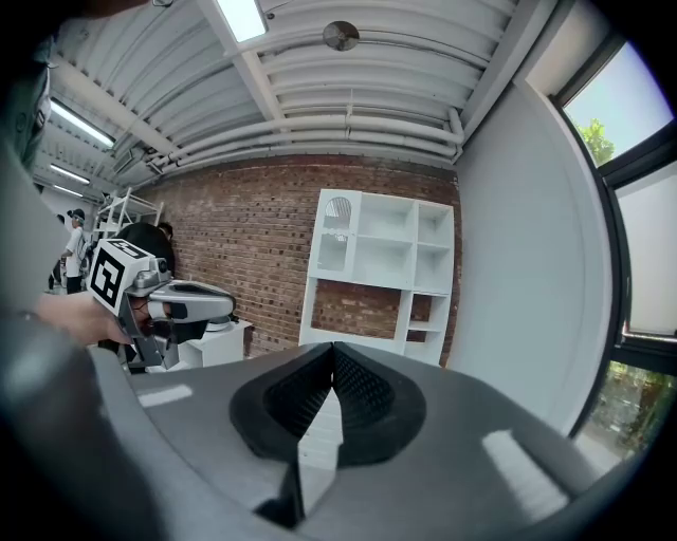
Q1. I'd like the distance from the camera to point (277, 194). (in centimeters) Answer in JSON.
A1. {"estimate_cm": 149.5}

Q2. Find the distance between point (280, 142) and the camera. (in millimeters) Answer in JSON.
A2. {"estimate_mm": 1342}

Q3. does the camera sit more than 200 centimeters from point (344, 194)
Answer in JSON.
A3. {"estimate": false}

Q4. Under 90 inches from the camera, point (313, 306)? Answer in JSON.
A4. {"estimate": true}

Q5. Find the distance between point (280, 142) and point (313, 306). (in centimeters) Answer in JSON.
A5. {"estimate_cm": 165.8}

